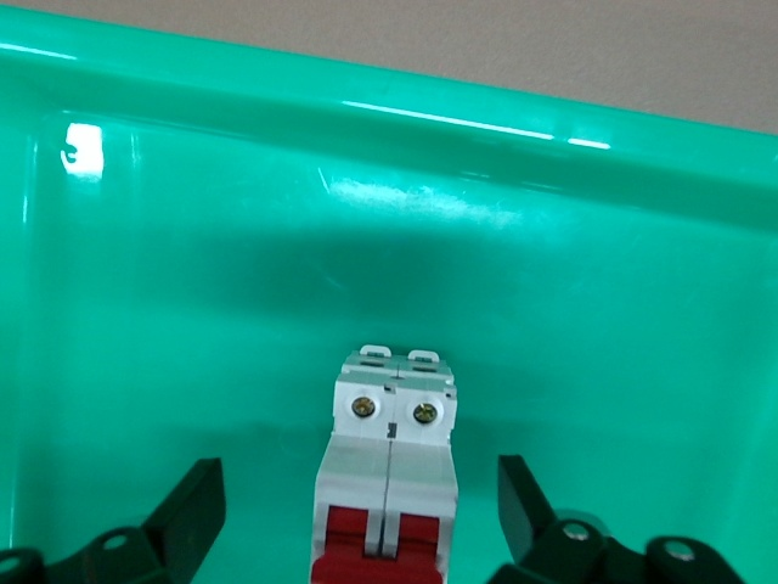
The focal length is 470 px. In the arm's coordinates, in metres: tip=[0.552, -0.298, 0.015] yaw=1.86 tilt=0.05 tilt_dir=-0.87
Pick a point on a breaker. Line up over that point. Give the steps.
Breaker: pixel (384, 505)
Spot straight below the gripper: (360, 465)
Error right in the image ≈ 0.011 m
Error up in the image ≈ 0.012 m (measured in the arm's xy plane; from this camera angle, the point appears below the landing spot)
Image right, in the arm's axes = (cos(yaw), sin(yaw)) = (cos(1.86), sin(1.86)) = (-0.285, 0.958)
Image up, in the arm's axes = (-sin(yaw), cos(yaw)) = (-0.958, -0.285)
Move = error right × image right + error up × image up = 0.011 × (-0.285, 0.958) + 0.012 × (-0.958, -0.285) = (-0.015, 0.007) m
Goal = tip + move = (0.552, -0.298) + (-0.015, 0.007) = (0.537, -0.291) m
Length of the move = √((-0.015)² + 0.007²) = 0.017 m
Lined up before the move (within 0.02 m)? 0.017 < 0.02, so yes
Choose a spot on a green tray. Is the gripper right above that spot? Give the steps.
Green tray: pixel (227, 215)
Spot straight below the gripper: (360, 465)
Error right in the image ≈ -0.049 m
Error up in the image ≈ 0.088 m
Image right, in the arm's axes = (cos(yaw), sin(yaw)) = (cos(1.86), sin(1.86)) = (-0.285, 0.958)
Image up, in the arm's axes = (-sin(yaw), cos(yaw)) = (-0.958, -0.285)
Move = error right × image right + error up × image up = -0.049 × (-0.285, 0.958) + 0.088 × (-0.958, -0.285) = (-0.070, -0.072) m
Goal = tip + move = (0.552, -0.298) + (-0.070, -0.072) = (0.482, -0.370) m
Length of the move = √((-0.070)² + (-0.072)²) = 0.100 m
Lined up (within 0.02 m)? 0.100 ≥ 0.02, so no
